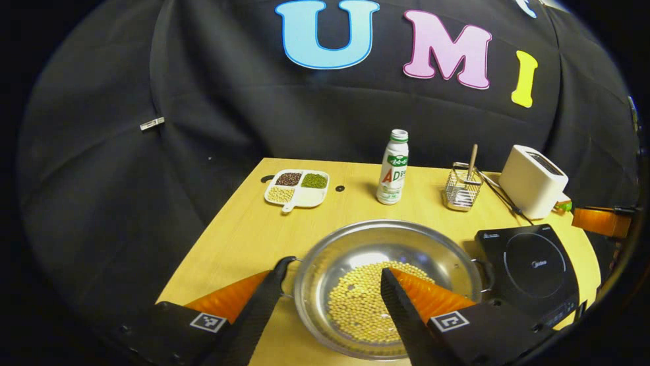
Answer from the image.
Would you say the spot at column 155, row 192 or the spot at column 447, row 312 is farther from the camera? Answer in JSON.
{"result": "spot at column 155, row 192"}
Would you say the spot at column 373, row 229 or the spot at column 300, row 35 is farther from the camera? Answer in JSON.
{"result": "spot at column 300, row 35"}
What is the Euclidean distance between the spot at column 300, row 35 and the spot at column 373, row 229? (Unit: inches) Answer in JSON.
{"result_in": 26.0}
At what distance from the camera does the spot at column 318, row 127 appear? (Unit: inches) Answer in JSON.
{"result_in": 27.8}
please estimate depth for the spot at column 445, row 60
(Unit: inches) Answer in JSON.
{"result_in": 20.6}
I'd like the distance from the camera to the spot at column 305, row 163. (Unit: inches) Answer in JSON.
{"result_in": 28.7}
